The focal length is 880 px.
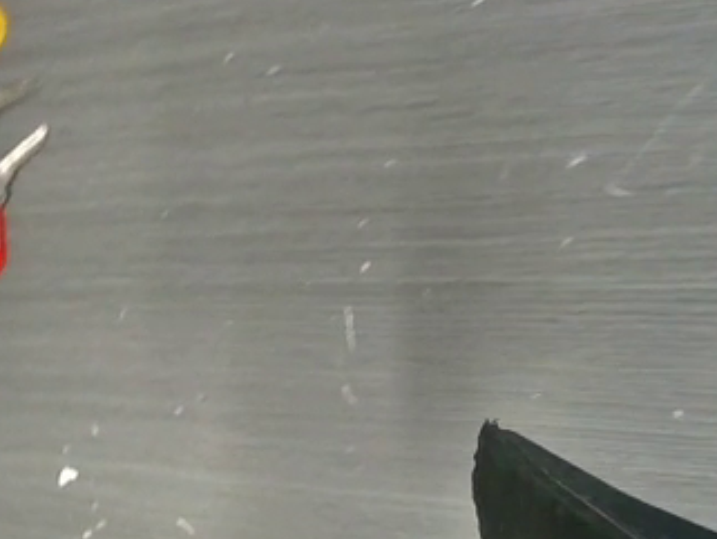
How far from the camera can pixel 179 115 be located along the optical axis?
1.245 ft

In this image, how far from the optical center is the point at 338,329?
35.5 centimetres

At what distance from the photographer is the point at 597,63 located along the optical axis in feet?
1.091

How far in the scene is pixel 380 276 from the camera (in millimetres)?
351

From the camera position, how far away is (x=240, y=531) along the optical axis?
0.362m

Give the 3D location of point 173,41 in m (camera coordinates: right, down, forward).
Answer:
(-0.081, -0.099, 0.382)

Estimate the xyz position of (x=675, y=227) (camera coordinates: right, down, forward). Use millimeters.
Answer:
(108, -14, 322)

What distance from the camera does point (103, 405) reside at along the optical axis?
38.4 cm

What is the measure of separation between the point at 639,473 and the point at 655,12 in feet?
0.528

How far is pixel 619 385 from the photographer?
324 millimetres

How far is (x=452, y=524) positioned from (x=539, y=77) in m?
0.170

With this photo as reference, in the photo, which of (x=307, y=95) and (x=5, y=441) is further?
(x=5, y=441)

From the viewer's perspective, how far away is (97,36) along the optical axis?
15.50 inches

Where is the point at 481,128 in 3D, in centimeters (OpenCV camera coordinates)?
(4.5, -5.2, 34.3)

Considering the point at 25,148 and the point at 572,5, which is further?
the point at 25,148

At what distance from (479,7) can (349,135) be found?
0.218 feet

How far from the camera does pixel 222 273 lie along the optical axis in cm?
37.0

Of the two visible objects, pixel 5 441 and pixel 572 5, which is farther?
pixel 5 441

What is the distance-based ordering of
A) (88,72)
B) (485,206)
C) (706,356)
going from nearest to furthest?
(706,356) < (485,206) < (88,72)

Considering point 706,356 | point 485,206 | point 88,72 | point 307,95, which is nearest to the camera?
point 706,356

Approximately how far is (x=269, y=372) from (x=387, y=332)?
5.3 centimetres

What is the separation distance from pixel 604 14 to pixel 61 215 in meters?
0.240

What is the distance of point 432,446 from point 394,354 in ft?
0.125
